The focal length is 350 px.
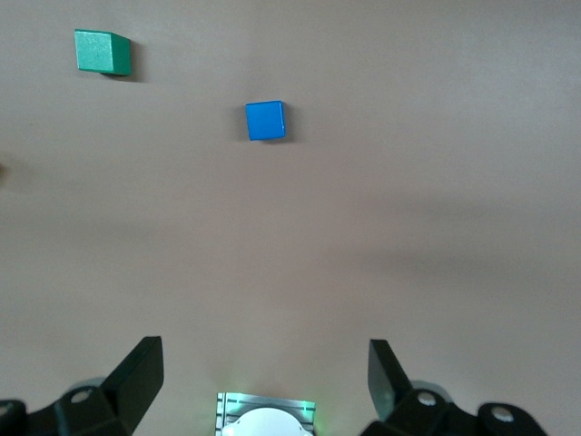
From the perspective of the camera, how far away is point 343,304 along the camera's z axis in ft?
2.04

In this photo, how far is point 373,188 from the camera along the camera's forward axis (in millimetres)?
555

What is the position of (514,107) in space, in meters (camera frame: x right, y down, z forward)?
(0.326, -0.164, 0.512)

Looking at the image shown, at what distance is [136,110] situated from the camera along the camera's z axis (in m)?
0.53

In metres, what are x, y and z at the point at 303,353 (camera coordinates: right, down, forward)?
(0.020, 0.252, 0.657)

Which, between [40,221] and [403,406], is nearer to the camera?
[403,406]

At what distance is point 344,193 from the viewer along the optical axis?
55.9 cm

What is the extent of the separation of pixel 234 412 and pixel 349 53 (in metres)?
0.69

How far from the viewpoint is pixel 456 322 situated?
24.69 inches

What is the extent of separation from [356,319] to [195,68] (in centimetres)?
48.9

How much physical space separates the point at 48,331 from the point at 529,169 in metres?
0.89

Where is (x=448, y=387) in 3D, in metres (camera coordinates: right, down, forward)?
(0.300, 0.324, 0.673)

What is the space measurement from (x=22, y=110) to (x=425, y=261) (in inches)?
26.88

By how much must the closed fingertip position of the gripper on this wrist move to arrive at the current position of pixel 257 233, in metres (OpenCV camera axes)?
(-0.048, -0.036, 0.421)

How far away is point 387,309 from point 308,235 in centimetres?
19.8

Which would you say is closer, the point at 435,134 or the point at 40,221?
the point at 435,134

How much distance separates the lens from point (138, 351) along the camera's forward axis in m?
0.13

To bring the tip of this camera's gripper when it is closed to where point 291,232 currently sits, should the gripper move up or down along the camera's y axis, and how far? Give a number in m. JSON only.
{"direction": "up", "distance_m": 0.037}

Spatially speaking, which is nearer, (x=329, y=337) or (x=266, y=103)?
(x=266, y=103)

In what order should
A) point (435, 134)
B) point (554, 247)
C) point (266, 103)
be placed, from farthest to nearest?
point (554, 247)
point (435, 134)
point (266, 103)

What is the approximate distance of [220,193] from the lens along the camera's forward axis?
0.56 m

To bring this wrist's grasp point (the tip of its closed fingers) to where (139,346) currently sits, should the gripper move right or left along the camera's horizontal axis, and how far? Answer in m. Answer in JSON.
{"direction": "left", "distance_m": 0.050}

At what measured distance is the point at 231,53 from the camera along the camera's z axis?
499 mm

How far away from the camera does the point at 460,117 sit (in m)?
0.52

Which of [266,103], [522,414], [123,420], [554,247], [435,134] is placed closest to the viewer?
[522,414]

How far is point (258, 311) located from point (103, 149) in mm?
370

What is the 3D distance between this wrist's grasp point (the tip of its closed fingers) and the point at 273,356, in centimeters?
53.7
